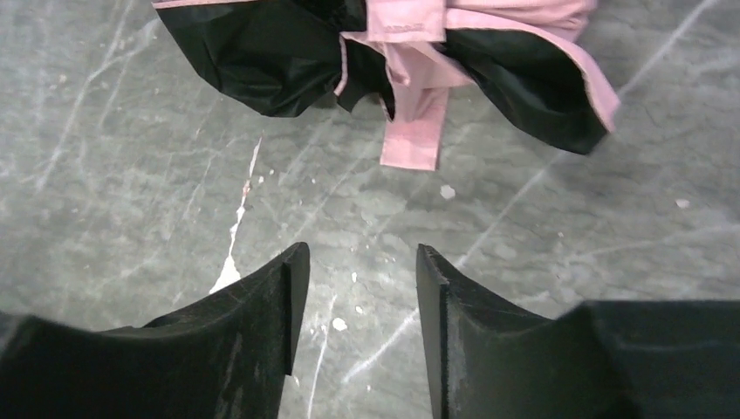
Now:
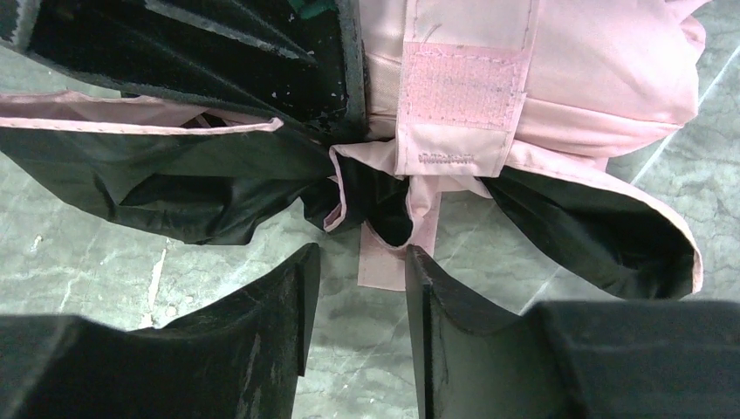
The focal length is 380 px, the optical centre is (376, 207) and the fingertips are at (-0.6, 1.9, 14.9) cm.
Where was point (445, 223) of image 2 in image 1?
[451, 116]
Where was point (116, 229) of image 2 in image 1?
[236, 122]
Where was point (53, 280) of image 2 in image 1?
[203, 156]
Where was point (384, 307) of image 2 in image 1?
[399, 184]
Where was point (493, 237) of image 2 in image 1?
[492, 128]
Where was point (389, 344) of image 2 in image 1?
[402, 215]
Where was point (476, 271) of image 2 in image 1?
[476, 157]
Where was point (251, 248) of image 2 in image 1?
[311, 136]
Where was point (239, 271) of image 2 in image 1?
[303, 152]
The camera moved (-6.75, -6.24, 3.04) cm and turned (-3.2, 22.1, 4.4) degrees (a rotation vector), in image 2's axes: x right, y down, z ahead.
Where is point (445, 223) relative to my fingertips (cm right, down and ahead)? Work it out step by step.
In image 1: (451, 116)
Lens distortion: small
Corrected for the turn = (451, 116) rotated by (3.2, -22.1, -4.4) degrees = (294, 93)
Shift in x = 294 - 445 = -151 px
Pixels from centre = 294 - 376 = -82 px
Depth = (focal length · move right - pixels from centre · move ahead) / shift = (380 · (-6.75) - (-82) · 3.04) / (-151) = (-2565 - (-249.28)) / (-151) = -2315.72 / (-151) = 15.3 cm
Right of the camera = (x - centre x) · depth / focal length = (445 - 376) · 15.3 / 380 = 2.8 cm
Down from the camera = (y - centre y) · depth / focal length = (223 - 207) · 15.3 / 380 = 0.6 cm
From the fingertips = (right, down, depth) - fingertips = (2.8, 0.6, 15.3) - (-0.6, 1.9, 14.9) = (3.4, -1.3, 0.4) cm
Between the fingers? maybe
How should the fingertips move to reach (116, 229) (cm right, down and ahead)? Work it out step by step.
In image 1: (236, 122)
Lens distortion: small
Corrected for the turn = (236, 122) rotated by (3.2, -22.1, -4.4) degrees = (15, 93)
Shift in y = 93 - 229 = -136 px
Pixels from centre = 93 - 207 = -114 px
Depth = (focal length · move down - pixels from centre · move ahead) / shift = (380 · (-6.24) - (-114) · 3.04) / (-136) = (-2371.2 - (-346.56)) / (-136) = -2024.64 / (-136) = 14.9 cm
Right of the camera = (x - centre x) · depth / focal length = (116 - 376) · 14.9 / 380 = -10.2 cm
Down from the camera = (y - centre y) · depth / focal length = (229 - 207) · 14.9 / 380 = 0.9 cm
From the fingertips = (right, down, depth) - fingertips = (-10.2, 0.9, 14.9) - (-0.6, 1.9, 14.9) = (-9.6, -1.0, 0.0) cm
Between the fingers? no
